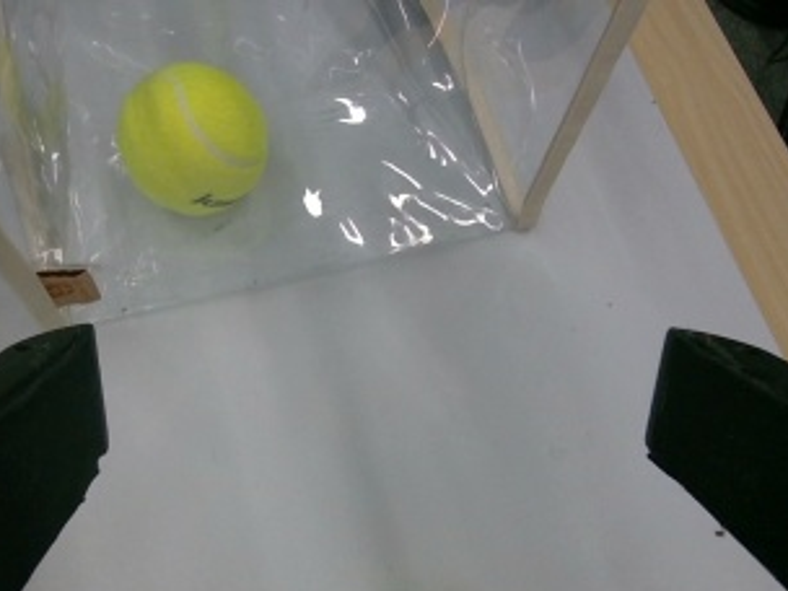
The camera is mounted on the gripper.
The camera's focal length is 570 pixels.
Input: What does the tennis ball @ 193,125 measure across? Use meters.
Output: 0.067 meters
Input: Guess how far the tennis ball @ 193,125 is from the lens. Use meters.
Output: 0.232 meters
